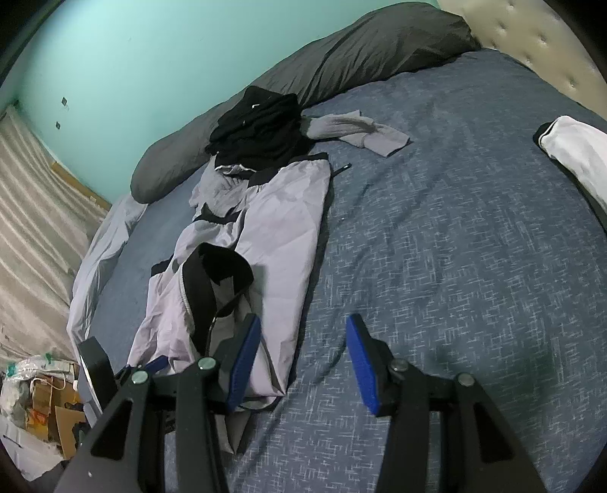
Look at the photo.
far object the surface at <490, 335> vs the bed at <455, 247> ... bed at <455, 247>
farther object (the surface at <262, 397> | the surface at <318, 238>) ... surface at <318, 238>
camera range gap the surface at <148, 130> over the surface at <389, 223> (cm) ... 66
